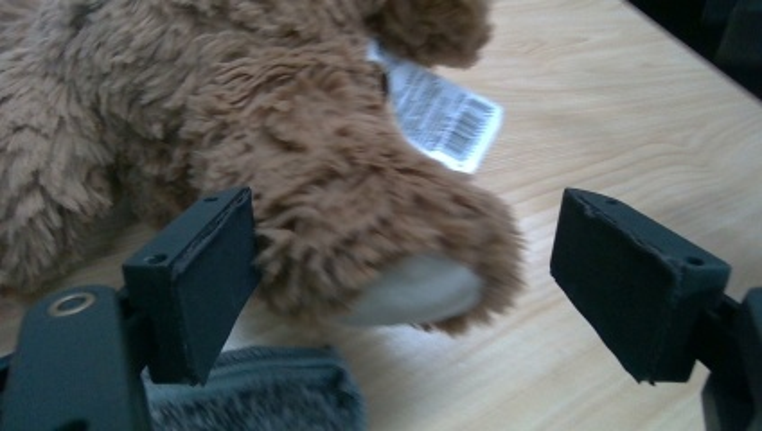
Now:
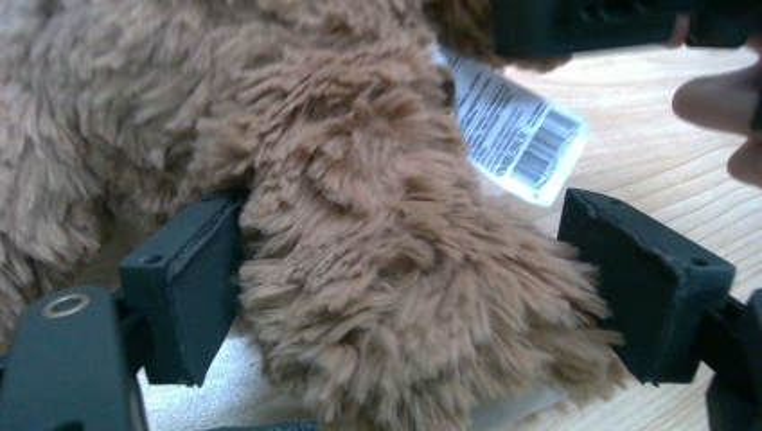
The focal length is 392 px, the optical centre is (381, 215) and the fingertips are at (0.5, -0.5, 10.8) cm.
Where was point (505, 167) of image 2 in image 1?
[435, 144]
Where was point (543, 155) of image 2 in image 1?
[465, 133]
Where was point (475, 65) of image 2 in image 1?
[410, 65]
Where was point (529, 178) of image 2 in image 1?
[454, 152]
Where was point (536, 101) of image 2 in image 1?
[459, 92]
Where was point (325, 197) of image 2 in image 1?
[276, 138]
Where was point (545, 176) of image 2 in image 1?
[466, 150]
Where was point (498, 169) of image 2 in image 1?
[429, 145]
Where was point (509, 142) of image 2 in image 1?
[437, 124]
